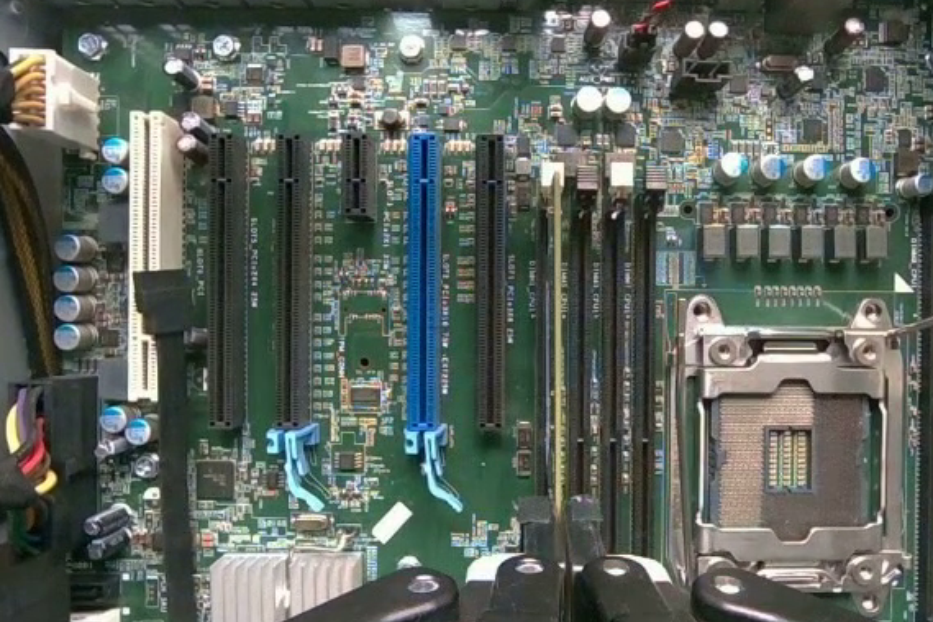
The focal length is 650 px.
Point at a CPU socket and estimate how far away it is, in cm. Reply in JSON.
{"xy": [799, 404], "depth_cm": 20.4}
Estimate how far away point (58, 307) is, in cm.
19.3
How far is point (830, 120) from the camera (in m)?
0.208
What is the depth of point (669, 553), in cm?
20.4
